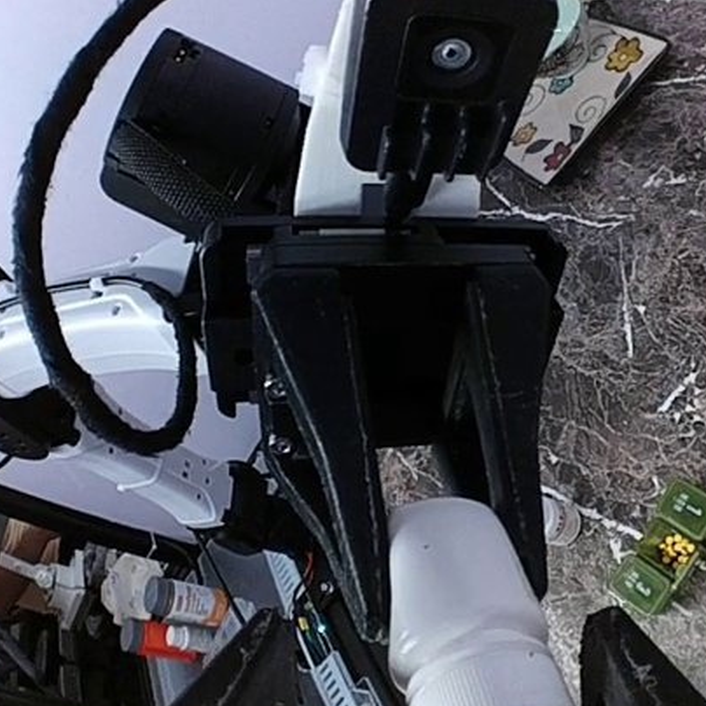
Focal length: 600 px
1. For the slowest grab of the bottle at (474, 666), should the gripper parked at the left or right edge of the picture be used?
left
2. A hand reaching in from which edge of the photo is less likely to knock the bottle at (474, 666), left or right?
left
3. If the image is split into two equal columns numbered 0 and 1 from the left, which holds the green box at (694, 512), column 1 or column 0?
column 1
